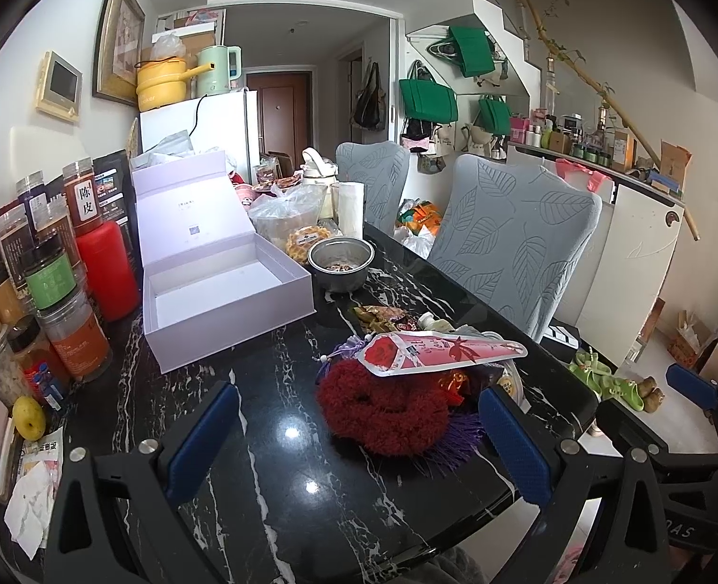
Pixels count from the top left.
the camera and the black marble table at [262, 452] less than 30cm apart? yes
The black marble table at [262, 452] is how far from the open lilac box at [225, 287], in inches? 12.0
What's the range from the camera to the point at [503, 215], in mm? 629
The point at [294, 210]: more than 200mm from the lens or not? yes
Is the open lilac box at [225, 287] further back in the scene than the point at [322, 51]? no
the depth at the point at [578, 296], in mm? 1276
